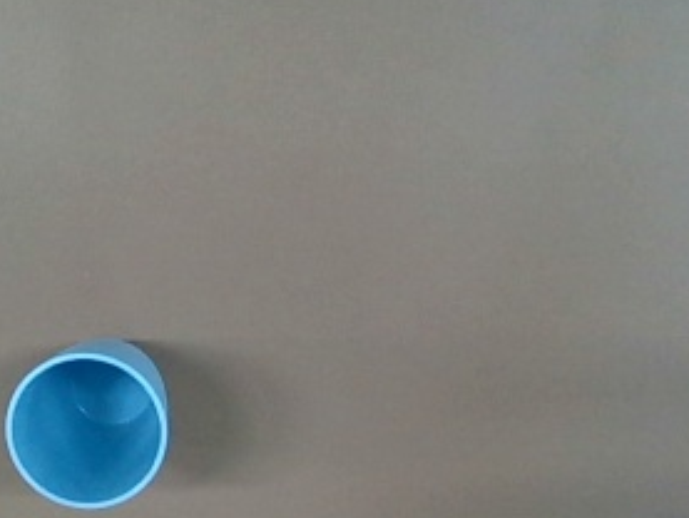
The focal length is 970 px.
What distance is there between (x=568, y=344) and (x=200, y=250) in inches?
8.68

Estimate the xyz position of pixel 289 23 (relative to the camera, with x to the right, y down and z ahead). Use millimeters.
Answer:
(-31, -127, 544)

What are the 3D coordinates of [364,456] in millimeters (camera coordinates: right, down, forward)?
(11, 119, 572)

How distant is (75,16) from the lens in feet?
1.755

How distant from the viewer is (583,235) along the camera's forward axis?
0.569 meters

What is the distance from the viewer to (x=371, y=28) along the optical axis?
54.8 cm

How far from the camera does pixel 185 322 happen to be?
0.556 meters

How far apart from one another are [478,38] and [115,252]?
0.234 meters

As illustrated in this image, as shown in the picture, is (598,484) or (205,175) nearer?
(205,175)

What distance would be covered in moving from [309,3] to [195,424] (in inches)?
9.71

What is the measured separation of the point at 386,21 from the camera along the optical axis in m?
0.549

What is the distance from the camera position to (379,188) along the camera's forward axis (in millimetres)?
557

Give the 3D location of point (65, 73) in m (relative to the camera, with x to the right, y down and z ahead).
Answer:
(-0.156, -0.103, 0.537)

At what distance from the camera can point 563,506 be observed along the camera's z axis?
58.4 centimetres

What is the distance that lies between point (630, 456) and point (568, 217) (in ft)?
0.487

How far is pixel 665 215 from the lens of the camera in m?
0.572

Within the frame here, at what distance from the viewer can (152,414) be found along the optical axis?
21.33 inches

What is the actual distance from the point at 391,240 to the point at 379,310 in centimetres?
4.1

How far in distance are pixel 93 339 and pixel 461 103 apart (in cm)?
24.8
